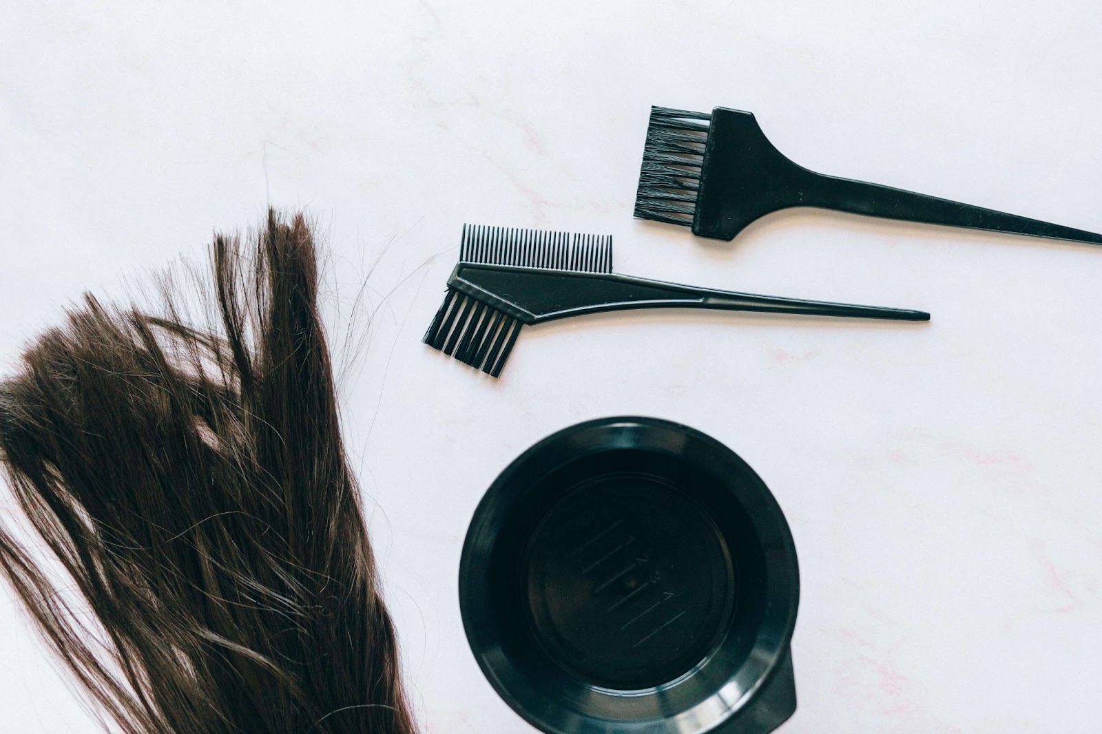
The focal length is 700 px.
Operator: Under 40 cm from the camera, the bowl rim at (653, 442)?
Robot: Yes
Operator: Could you estimate how far the brush handle at (624, 295) is from the camera in centimeters?
Robot: 28.0
Operator: I'd like to know the distance between the bowl rim at (653, 442) and the brush handle at (624, 295). (Unit: centimeters)
Robot: 6.2
Operator: Give me the direct distance from the black plastic tool at (565, 291) to the spot at pixel (758, 86). (Unit: centimeters)
Robot: 11.4
Operator: What's the distance from my viewpoint to the black plastic tool at (565, 291) in centimeters?
Robot: 27.8
